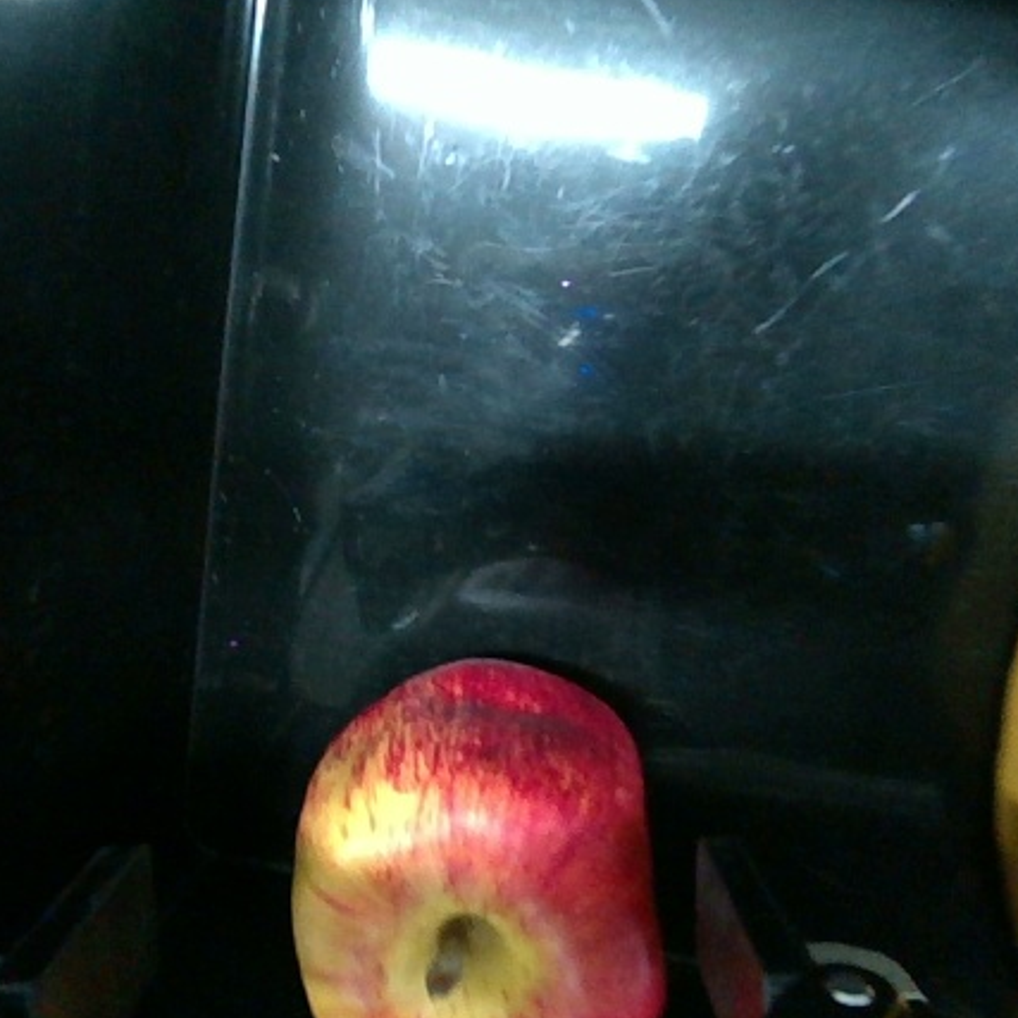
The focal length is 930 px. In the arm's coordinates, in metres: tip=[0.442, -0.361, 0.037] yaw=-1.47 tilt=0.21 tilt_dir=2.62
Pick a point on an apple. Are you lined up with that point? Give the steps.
Apple: at (478, 938)
Where the gripper would land: (431, 862)
Error right in the image: about 0.011 m
Error up in the image: about -0.005 m
Image right, in the arm's axes = (cos(yaw), sin(yaw)) = (cos(-1.47), sin(-1.47)) = (0.101, -0.995)
Image up, in the arm's axes = (-sin(yaw), cos(yaw)) = (0.995, 0.101)
Move = error right * image right + error up * image up = 0.011 * (0.101, -0.995) + (-0.005) * (0.995, 0.101) = (-0.004, -0.011) m
New position = tip + move = (0.442, -0.361) + (-0.004, -0.011) = (0.438, -0.372) m
Length of the move = sqrt((-0.004)^2 + (-0.011)^2) = 0.012 m
Lined up (within 0.02 m)? 0.012 < 0.02, so yes
